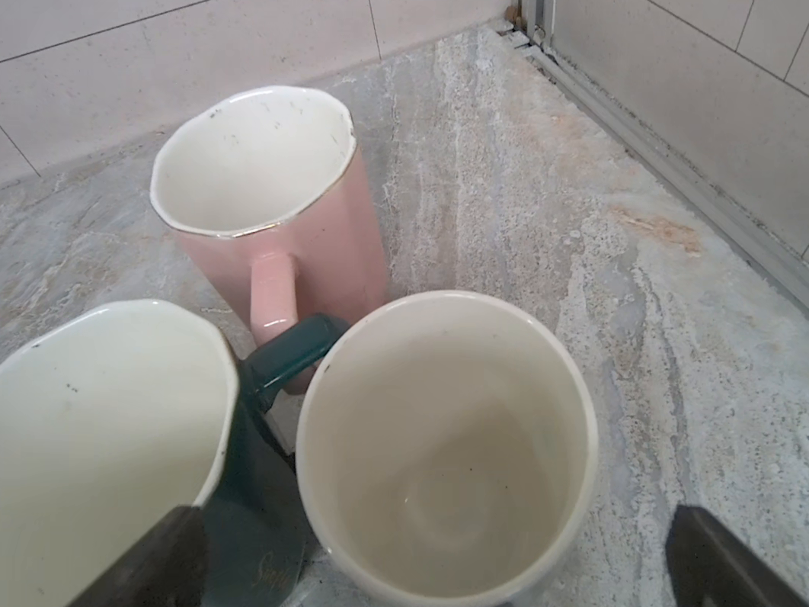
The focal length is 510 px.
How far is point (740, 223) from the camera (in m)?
0.36
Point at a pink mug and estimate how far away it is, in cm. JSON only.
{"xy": [258, 184], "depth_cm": 23.1}
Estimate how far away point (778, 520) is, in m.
0.21
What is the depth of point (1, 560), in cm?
13.5
